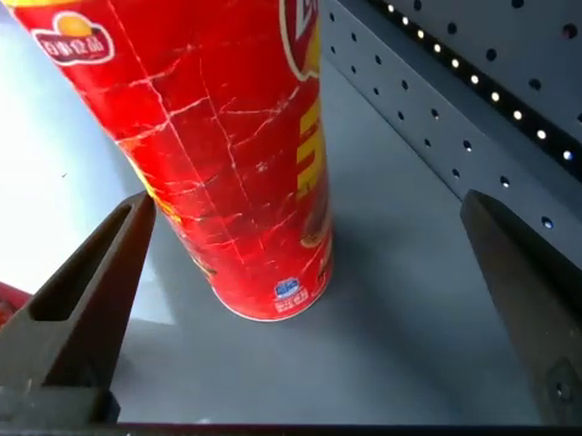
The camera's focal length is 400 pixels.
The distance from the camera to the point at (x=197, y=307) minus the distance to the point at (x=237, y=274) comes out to 6.2 centimeters.
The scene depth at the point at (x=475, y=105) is 19.2 centimeters.
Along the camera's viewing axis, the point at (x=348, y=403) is 18.4 centimeters out.
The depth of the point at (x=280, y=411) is 18.5 centimeters.
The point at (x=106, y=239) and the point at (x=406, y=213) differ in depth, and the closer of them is the point at (x=106, y=239).
